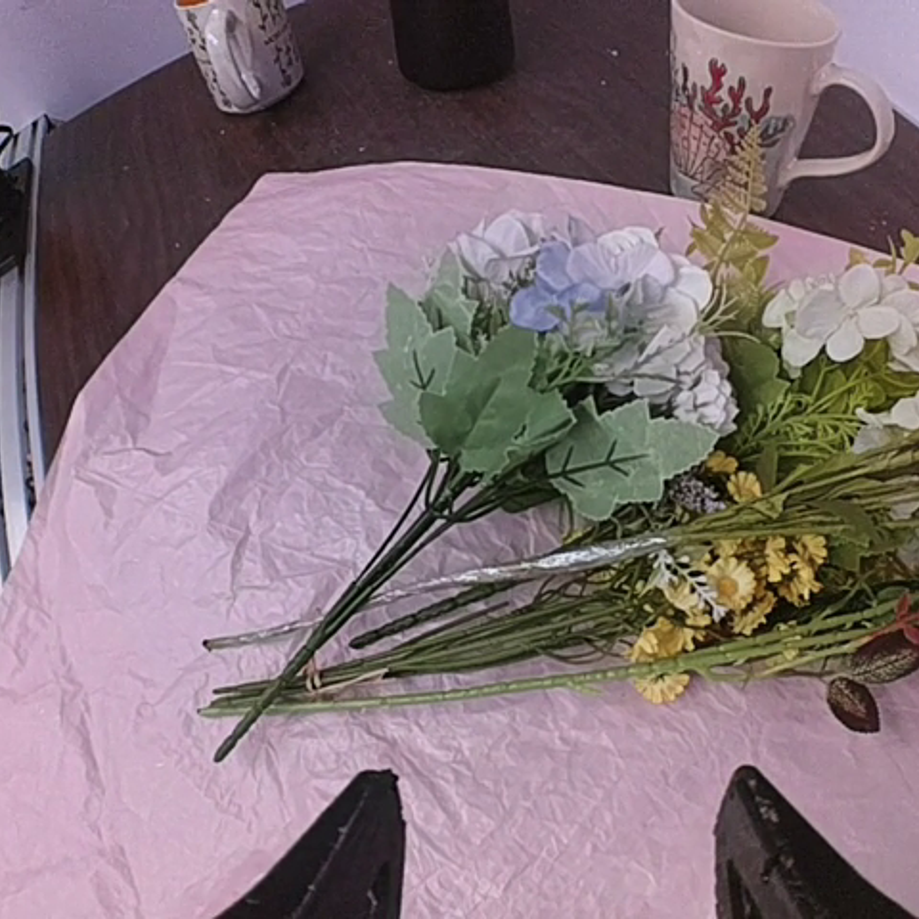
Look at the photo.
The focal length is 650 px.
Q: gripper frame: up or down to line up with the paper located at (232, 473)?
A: down
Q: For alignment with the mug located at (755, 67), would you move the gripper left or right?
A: right
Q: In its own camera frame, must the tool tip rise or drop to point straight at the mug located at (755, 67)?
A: up
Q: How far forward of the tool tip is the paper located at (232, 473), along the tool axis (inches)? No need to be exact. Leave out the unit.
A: 8
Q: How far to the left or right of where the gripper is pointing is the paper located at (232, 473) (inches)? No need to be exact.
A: left: 6
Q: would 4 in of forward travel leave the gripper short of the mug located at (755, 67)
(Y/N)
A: Y
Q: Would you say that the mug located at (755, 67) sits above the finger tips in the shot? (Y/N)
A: Y
